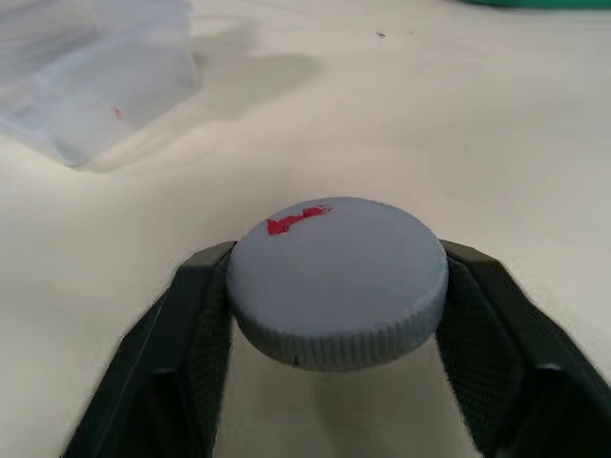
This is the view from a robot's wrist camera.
Pixel 461,257 lies at roughly 7.9 cm from the camera.
In this image, the depth of pixel 486,428 is roughly 6.6 cm.
Relative to the camera, pixel 214,149 sits at a depth of 19.8 cm.
The distance of pixel 214,149 from pixel 231,299 is about 13.5 cm.
